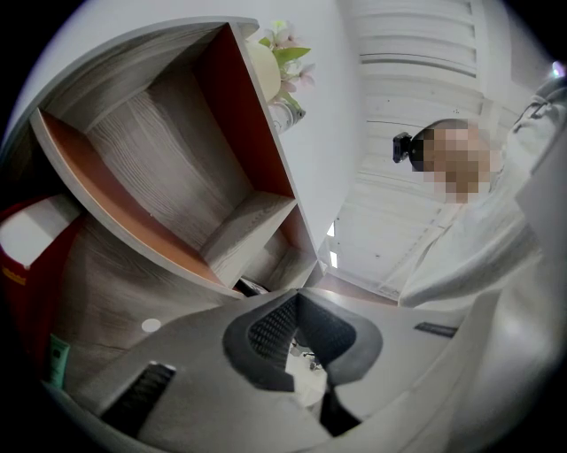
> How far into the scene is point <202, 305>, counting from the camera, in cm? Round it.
Close to 29 centimetres.
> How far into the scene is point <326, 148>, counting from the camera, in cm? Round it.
Close to 58 centimetres.
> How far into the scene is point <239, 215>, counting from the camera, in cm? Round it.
Close to 29 centimetres.
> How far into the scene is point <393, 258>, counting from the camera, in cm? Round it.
Close to 272 centimetres.
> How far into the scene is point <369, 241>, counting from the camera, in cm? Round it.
Close to 281 centimetres.
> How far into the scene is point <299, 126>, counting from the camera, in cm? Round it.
Close to 39 centimetres.
